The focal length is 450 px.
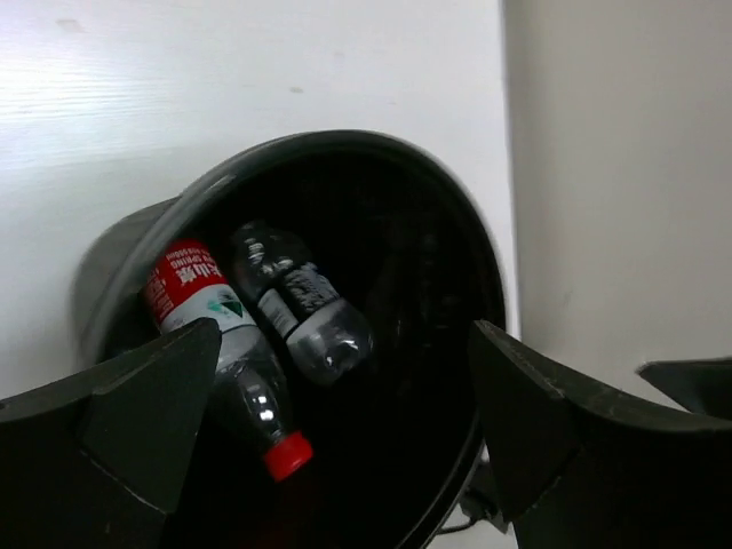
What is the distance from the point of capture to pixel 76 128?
353 millimetres

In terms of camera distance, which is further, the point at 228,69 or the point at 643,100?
the point at 643,100

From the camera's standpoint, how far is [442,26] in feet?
1.957

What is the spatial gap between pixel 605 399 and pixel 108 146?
0.403 m

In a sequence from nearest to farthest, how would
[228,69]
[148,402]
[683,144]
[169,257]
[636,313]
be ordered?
[148,402]
[169,257]
[228,69]
[683,144]
[636,313]

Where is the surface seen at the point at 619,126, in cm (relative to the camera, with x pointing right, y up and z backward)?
(37.6, 21.9, -63.8)

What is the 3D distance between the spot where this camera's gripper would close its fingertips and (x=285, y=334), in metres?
0.187

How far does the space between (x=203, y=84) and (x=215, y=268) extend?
186 mm

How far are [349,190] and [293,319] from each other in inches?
4.21

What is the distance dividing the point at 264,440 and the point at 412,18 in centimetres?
52.5

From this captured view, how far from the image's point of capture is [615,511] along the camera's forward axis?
6.5cm

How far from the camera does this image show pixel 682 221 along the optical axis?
24.12 inches

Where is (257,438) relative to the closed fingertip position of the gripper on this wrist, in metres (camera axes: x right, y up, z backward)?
(-0.060, -0.089, -0.146)

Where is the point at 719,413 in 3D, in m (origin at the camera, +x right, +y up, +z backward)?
(0.243, -0.090, -0.297)

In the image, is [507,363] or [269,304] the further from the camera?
[269,304]

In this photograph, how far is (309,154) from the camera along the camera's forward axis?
184mm

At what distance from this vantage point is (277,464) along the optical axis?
0.274 metres

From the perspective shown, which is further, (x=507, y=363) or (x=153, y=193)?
(x=153, y=193)

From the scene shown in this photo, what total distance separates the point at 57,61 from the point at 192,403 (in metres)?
0.346

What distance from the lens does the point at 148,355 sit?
10.9cm

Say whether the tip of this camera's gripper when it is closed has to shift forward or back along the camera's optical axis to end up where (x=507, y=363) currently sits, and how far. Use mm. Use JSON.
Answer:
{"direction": "back", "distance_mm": 41}

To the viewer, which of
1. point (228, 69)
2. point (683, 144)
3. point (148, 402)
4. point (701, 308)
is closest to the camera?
point (148, 402)

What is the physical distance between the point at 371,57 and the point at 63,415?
539mm

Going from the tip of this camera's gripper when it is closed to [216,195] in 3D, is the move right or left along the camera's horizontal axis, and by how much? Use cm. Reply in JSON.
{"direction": "left", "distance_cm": 4.6}

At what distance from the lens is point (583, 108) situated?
665 millimetres

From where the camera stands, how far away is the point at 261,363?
31.4 cm

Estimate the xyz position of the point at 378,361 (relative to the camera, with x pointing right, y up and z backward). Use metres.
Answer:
(0.016, -0.064, -0.347)
